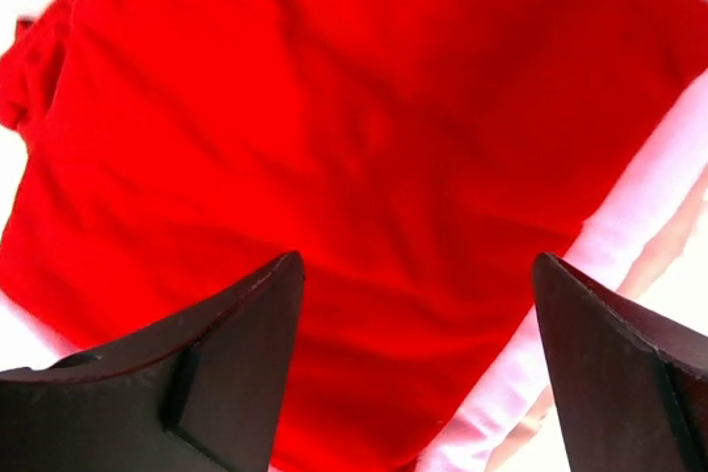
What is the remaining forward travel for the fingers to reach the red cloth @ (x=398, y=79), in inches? 2.7
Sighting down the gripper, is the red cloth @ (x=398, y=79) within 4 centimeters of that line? yes
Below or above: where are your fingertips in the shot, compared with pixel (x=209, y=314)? above
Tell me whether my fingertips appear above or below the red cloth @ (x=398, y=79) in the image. below
